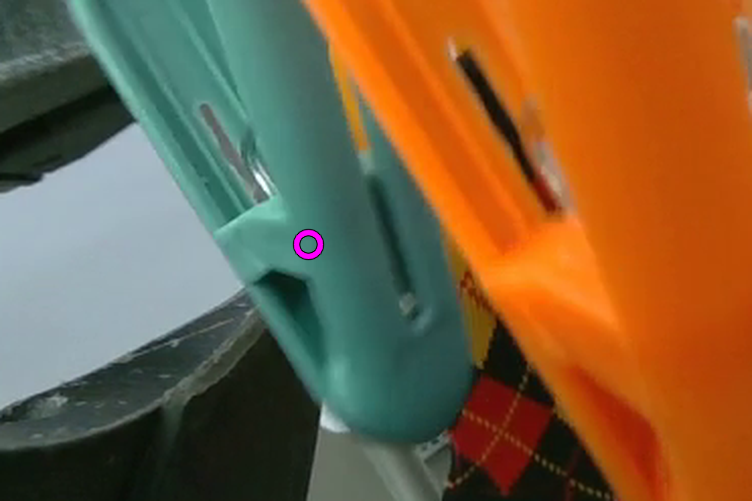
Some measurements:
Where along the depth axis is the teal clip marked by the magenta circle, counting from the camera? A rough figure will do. ~7 centimetres.
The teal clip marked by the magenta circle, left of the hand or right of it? Left.
